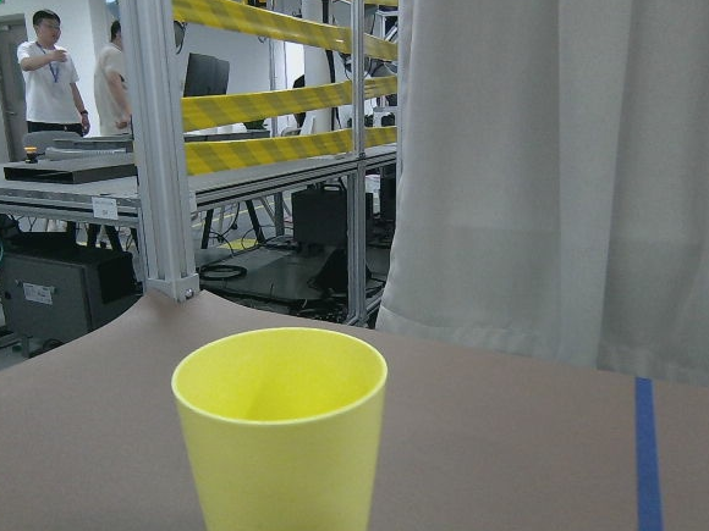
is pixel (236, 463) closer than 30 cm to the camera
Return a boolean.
true
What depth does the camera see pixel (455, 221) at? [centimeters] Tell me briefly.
I'd say 103.0 cm.
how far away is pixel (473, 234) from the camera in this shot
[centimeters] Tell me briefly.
Roughly 102.9 cm from the viewpoint.
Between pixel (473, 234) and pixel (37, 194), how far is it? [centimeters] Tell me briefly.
Around 116.0 cm.
